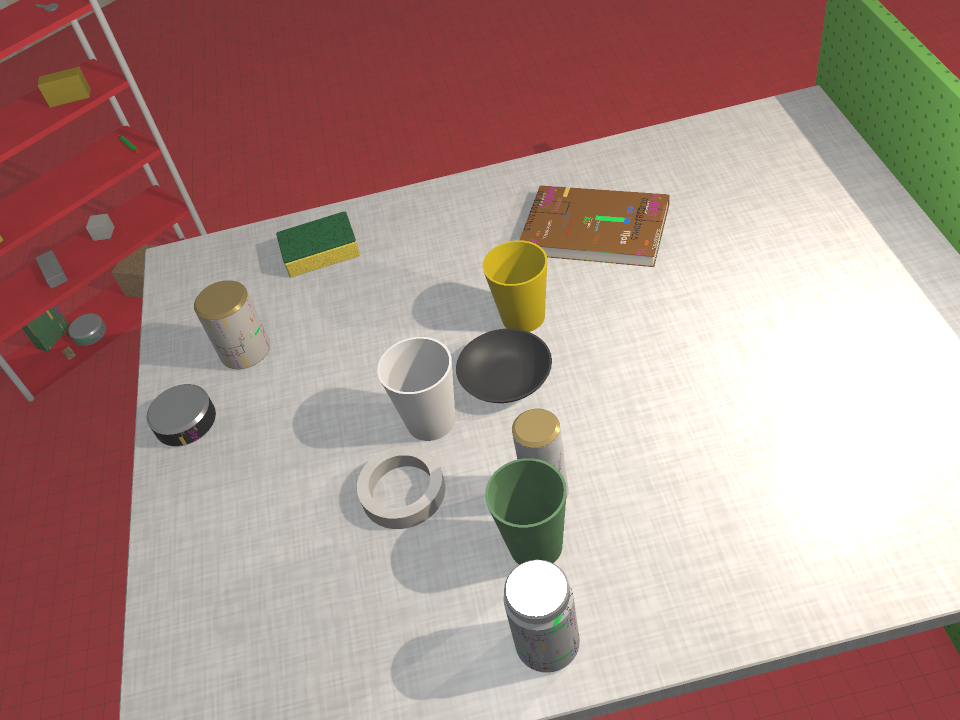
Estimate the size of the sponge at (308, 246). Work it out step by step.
Actual size ≈ 11.1 cm
Opposite edges: (282, 255), (353, 233)
Size in the image = √((353 − 282)² + (255 − 233)²) = 74 px
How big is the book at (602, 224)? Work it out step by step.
Actual size ≈ 20.3 cm
Opposite edges: (527, 218), (662, 230)
Size in the image = √((662 − 527)² + (230 − 218)²) = 136 px
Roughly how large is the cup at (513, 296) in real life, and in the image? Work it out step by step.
Actual size ≈ 11.6 cm
Opposite edges: (512, 327), (515, 241)
Size in the image = √((515 − 512)² + (327 − 241)²) = 86 px
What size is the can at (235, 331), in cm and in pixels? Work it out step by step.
Actual size ≈ 12.5 cm
Opposite edges: (212, 284), (252, 365)
Size in the image = √((252 − 212)² + (365 − 284)²) = 90 px
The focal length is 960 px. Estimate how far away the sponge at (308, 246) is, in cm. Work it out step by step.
Distance from the camera = focal length × actual size / size in the image = 960 × 11.1 / 74 = 144.0 cm
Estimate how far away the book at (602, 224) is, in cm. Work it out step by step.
Distance from the camera = focal length × actual size / size in the image = 960 × 20.3 / 136 = 143.3 cm
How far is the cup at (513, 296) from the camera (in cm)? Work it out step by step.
Distance from the camera = focal length × actual size / size in the image = 960 × 11.6 / 86 = 129.5 cm
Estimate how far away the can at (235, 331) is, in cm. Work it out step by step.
Distance from the camera = focal length × actual size / size in the image = 960 × 12.5 / 90 = 133.3 cm
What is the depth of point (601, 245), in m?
1.379
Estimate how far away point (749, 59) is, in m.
2.808
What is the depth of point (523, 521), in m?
1.104
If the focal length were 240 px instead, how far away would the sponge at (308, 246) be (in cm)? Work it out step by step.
Distance from the camera = focal length × actual size / size in the image = 240 × 11.1 / 74 = 36.0 cm
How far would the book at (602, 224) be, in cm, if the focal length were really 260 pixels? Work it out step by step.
Distance from the camera = focal length × actual size / size in the image = 260 × 20.3 / 136 = 38.8 cm
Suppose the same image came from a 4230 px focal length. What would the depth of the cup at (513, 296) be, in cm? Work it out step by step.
Distance from the camera = focal length × actual size / size in the image = 4230 × 11.6 / 86 = 570.6 cm
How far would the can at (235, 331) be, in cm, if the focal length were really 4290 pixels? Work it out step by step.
Distance from the camera = focal length × actual size / size in the image = 4290 × 12.5 / 90 = 595.8 cm
